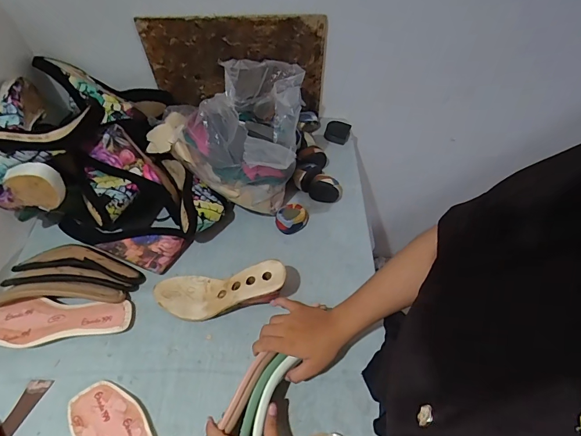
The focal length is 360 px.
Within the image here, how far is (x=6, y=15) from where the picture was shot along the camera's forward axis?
2.150ft

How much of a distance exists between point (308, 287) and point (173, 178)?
36.4 cm

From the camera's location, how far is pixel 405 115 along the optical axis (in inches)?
34.35

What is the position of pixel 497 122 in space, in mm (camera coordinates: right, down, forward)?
(512, -235, 883)

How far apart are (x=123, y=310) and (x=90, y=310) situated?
0.177ft

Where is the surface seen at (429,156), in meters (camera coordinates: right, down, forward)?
(0.394, -0.173, 1.010)

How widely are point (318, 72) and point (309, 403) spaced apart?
2.136 feet

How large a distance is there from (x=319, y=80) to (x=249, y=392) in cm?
64.4

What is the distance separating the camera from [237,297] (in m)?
0.585

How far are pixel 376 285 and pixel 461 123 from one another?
605mm

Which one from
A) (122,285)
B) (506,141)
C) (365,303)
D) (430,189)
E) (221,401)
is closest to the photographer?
(365,303)

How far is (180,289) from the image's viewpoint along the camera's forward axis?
2.078 feet

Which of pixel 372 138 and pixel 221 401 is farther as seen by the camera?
pixel 372 138

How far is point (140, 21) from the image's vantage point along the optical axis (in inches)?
26.83

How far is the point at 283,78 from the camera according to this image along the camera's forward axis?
2.206ft

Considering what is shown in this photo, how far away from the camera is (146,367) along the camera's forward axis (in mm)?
584

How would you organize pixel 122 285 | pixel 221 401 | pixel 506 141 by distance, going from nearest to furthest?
pixel 221 401
pixel 122 285
pixel 506 141

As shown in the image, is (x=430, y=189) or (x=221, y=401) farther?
(x=430, y=189)

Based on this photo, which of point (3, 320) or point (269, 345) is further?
point (3, 320)

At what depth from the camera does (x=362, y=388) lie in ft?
1.815

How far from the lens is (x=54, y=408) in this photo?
55.2 centimetres

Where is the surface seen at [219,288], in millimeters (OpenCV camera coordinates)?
(-124, 124, 626)

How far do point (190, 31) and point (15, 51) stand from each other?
0.338 metres
